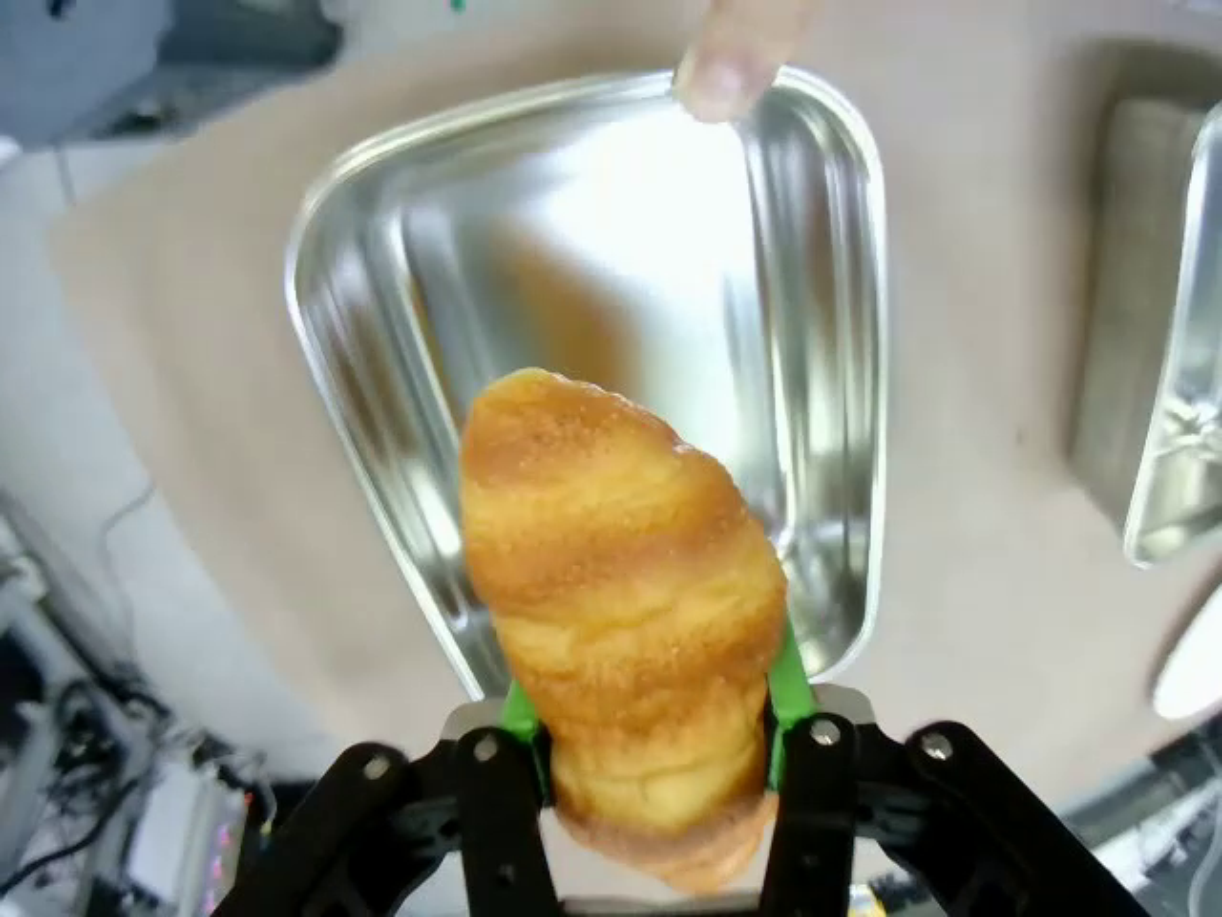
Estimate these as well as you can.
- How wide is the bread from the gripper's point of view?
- My estimate is 0.049 metres.
